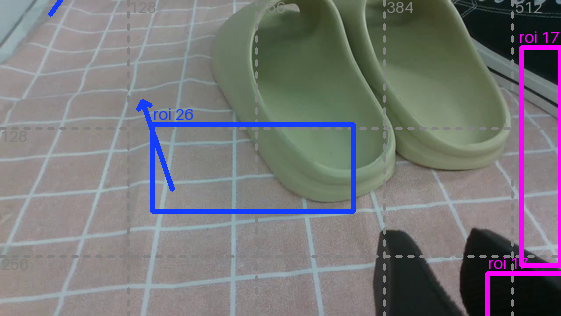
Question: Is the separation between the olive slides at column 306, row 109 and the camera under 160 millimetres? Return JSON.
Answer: {"value": false}

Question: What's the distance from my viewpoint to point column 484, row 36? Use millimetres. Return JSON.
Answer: {"value_mm": 357}

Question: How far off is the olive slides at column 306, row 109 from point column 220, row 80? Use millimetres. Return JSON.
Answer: {"value_mm": 85}

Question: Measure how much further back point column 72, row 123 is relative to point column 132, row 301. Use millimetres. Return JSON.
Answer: {"value_mm": 111}

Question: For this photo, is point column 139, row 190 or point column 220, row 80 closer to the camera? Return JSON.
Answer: {"value": "point column 139, row 190"}

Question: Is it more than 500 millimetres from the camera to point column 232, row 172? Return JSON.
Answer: {"value": false}

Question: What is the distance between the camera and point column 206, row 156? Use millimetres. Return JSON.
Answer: {"value_mm": 301}

